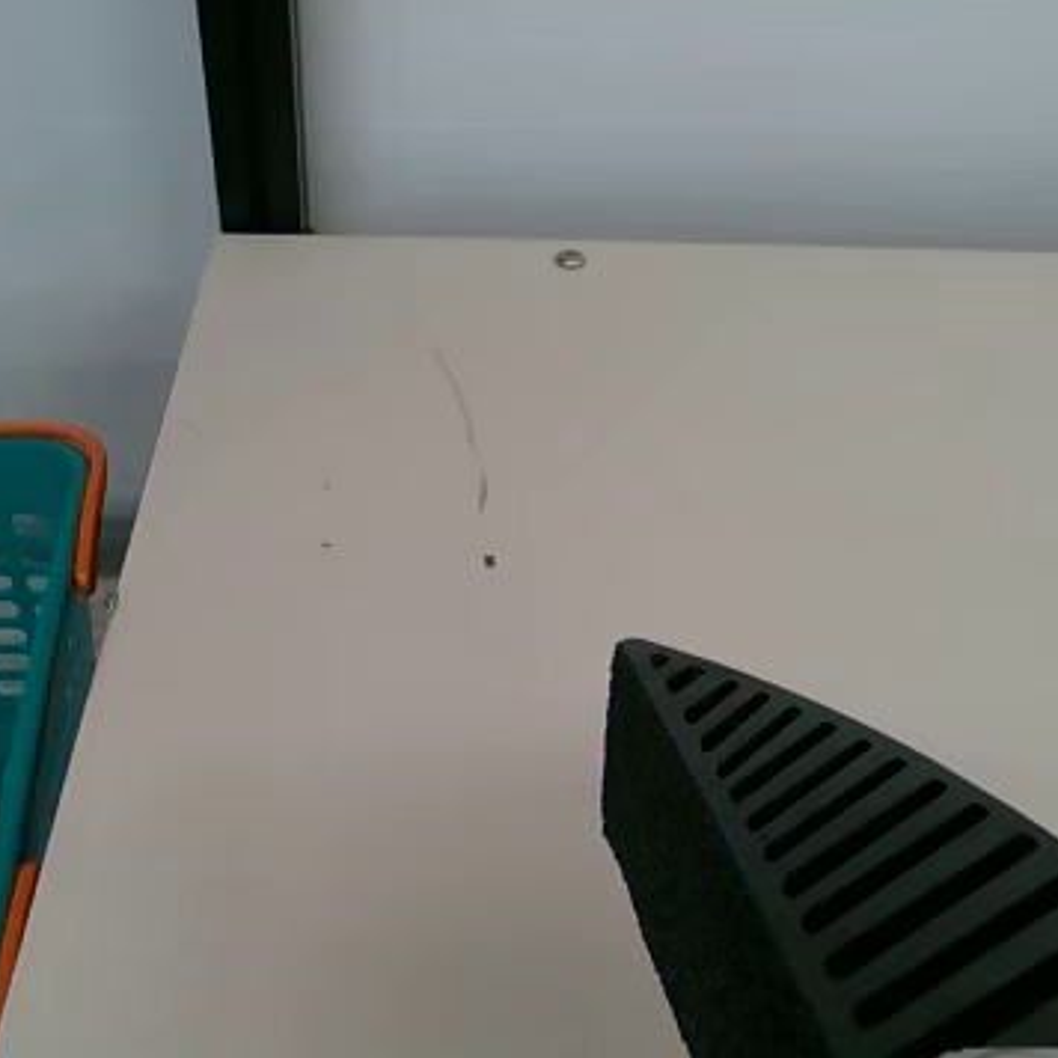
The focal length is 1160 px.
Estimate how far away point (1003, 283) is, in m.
0.53
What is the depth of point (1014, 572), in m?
0.41
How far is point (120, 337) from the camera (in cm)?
66.5
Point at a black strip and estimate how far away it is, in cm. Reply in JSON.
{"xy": [245, 153], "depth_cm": 53.8}
